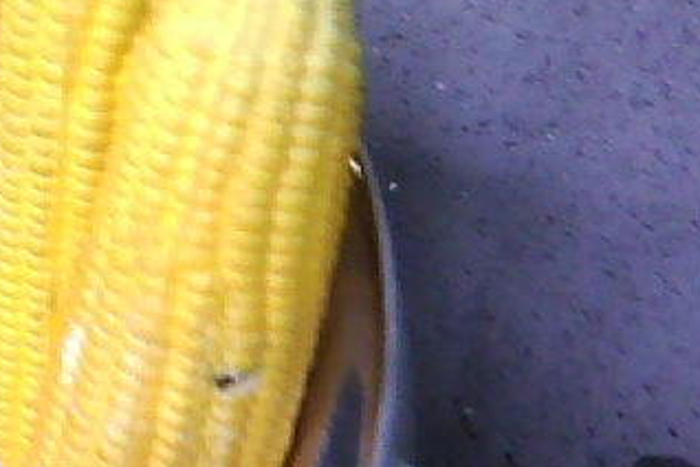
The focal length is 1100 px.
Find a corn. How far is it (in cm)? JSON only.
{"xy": [183, 329], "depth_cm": 19.9}
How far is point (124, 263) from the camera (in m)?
0.204
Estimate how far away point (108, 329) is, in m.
0.207
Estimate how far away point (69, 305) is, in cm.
22.0
